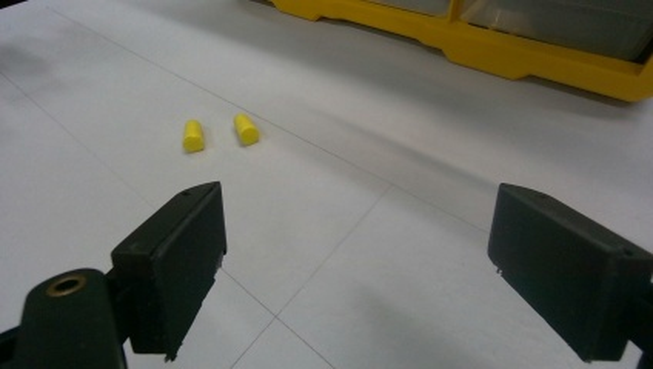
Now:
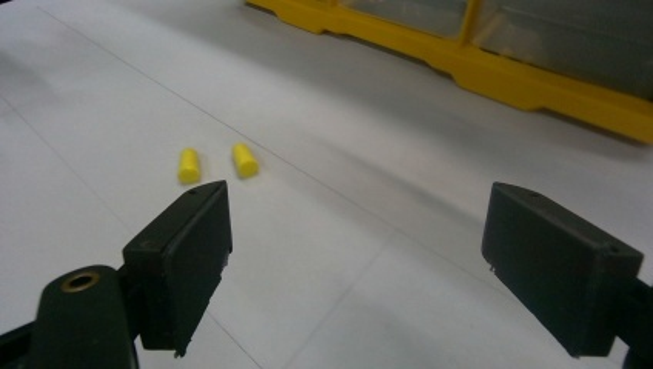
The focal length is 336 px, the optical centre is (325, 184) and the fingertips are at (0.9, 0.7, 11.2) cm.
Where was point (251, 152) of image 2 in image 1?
[252, 122]
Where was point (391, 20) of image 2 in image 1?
[384, 3]
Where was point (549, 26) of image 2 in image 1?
[532, 2]
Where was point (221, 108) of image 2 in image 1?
[222, 87]
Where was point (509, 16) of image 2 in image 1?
out of view
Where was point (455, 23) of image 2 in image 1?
[443, 3]
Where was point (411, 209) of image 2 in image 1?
[406, 168]
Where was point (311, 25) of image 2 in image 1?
[308, 12]
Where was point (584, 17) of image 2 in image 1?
out of view
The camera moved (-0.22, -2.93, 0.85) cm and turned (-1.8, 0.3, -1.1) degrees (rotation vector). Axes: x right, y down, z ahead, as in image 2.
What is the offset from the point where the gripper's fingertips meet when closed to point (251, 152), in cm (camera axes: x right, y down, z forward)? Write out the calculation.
In image 1: (252, 122)
Lens distortion: small
With the camera's turn undone = (252, 122) rotated by (1.8, -0.3, 1.1) degrees = (251, 110)
Parallax in y = 110 - 152 = -42 px
Pixels from centre = 110 - 184 = -74 px
Depth = (focal length * move down - pixels from centre * move ahead) / parallax = (336 * (-2.93) - (-74) * 0.85) / (-42) = (-984.48 - (-62.9)) / (-42) = -921.58 / (-42) = 21.9 cm
Right of the camera = (x - centre x) * depth / focal length = (251 - 325) * 21.9 / 336 = -4.8 cm
Down from the camera = (y - centre y) * depth / focal length = (152 - 184) * 21.9 / 336 = -2.1 cm
Offset = (right, down, depth) - fingertips = (-4.8, -2.1, 21.9) - (0.9, 0.7, 11.2) = (-5.7, -2.8, 10.7) cm
Between the fingers? no
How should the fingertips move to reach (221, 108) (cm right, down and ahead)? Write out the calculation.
In image 1: (222, 87)
Lens distortion: small
With the camera's turn undone = (222, 87) rotated by (1.8, -0.3, 1.1) degrees = (221, 73)
Parallax in y = 73 - 108 = -35 px
Pixels from centre = 73 - 184 = -111 px
Depth = (focal length * move down - pixels from centre * move ahead) / parallax = (336 * (-2.93) - (-111) * 0.85) / (-35) = (-984.48 - (-94.35)) / (-35) = -890.13 / (-35) = 25.4 cm
Right of the camera = (x - centre x) * depth / focal length = (221 - 325) * 25.4 / 336 = -7.9 cm
Down from the camera = (y - centre y) * depth / focal length = (108 - 184) * 25.4 / 336 = -5.7 cm
Offset = (right, down, depth) - fingertips = (-7.9, -5.7, 25.4) - (0.9, 0.7, 11.2) = (-8.8, -6.4, 14.2) cm
Between the fingers? no
